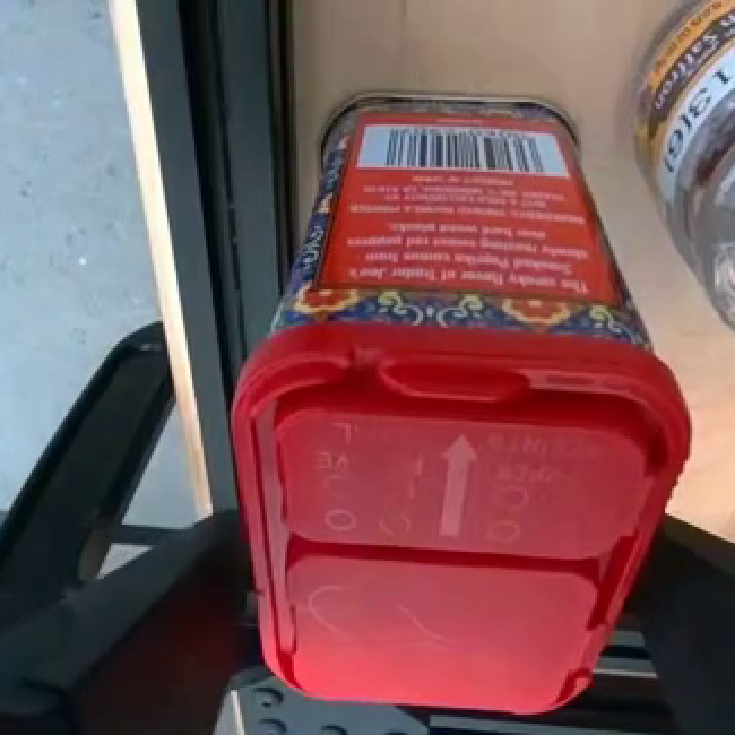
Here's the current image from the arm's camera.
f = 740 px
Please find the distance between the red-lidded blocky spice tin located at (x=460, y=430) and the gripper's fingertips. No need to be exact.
It's 2 inches.
